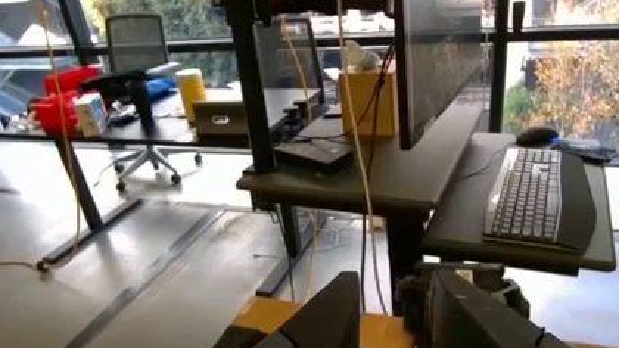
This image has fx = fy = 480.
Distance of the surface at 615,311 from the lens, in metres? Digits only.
1.58
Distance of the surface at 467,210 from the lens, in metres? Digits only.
0.98
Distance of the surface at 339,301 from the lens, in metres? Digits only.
0.09
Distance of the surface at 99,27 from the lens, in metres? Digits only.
3.25
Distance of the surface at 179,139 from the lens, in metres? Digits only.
1.77
